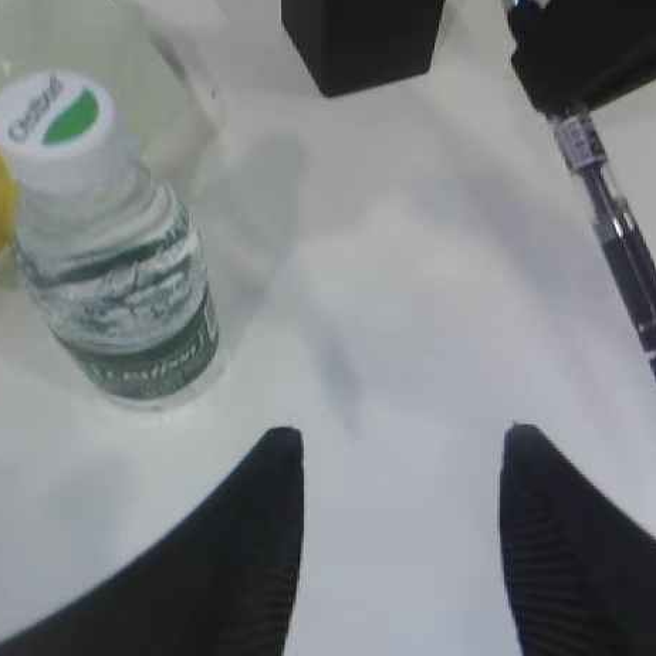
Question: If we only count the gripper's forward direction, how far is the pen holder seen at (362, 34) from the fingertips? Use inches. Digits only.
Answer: 12.8

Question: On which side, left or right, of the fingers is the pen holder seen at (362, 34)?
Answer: left

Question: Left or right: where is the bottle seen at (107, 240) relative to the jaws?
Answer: left

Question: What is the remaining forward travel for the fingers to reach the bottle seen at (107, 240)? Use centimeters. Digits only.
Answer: 10.4

